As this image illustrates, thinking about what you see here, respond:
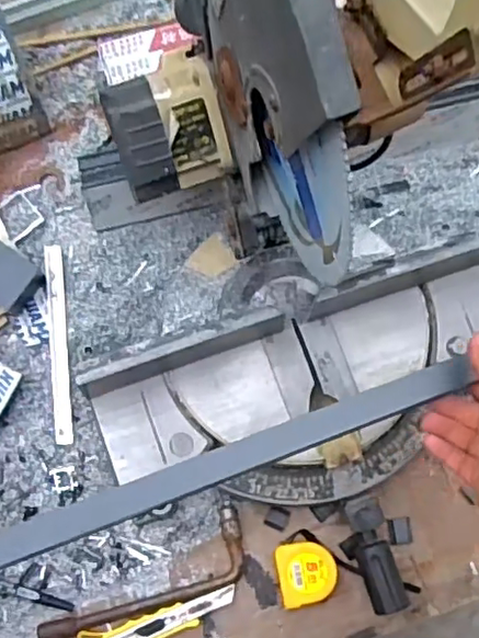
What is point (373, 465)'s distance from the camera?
72.1 centimetres

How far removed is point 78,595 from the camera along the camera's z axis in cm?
72.2

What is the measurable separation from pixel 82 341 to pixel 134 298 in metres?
0.080

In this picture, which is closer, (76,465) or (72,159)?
(76,465)

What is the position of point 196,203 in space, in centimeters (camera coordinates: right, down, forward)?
(-5.2, -13.3, 85.7)

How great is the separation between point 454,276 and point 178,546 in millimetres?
435

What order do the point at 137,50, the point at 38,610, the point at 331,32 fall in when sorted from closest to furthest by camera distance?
the point at 331,32, the point at 38,610, the point at 137,50

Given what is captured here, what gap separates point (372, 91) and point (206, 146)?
210 mm

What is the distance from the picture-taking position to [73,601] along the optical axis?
0.720 meters

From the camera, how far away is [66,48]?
92.3cm

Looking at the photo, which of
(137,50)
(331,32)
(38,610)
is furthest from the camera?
(137,50)

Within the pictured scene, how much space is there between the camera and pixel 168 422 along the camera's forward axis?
0.710 meters

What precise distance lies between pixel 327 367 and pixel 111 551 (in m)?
0.324

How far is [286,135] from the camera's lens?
496mm

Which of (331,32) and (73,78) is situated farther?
(73,78)

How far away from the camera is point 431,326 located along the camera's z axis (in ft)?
2.459

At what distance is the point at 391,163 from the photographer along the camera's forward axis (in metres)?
0.865

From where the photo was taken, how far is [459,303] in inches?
29.73

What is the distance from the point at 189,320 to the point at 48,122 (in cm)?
33.9

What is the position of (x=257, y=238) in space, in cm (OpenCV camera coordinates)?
(1.8, -7.7, 71.6)

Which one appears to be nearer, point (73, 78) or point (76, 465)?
point (76, 465)

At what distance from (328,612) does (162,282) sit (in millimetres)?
433

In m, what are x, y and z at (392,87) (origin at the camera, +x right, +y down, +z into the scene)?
(0.107, -0.156, 0.511)
